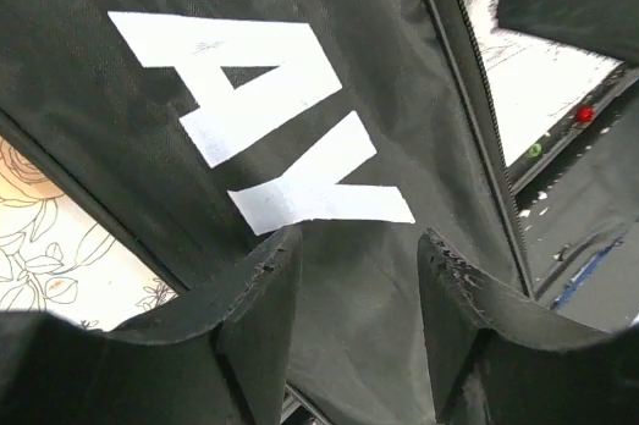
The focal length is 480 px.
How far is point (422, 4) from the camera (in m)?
0.16
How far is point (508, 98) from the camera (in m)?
0.23
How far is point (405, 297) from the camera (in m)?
0.19
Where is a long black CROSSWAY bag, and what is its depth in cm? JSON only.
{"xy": [232, 62], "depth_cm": 14.1}
